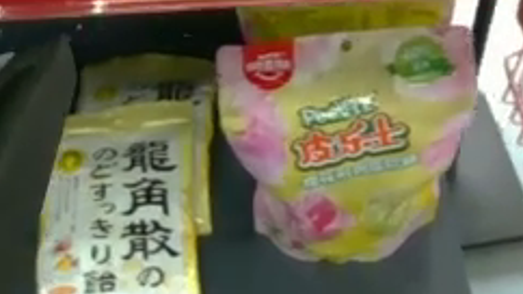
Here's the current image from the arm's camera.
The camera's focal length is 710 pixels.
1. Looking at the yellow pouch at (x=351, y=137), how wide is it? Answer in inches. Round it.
6 in
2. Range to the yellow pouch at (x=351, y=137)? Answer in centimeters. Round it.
48 cm
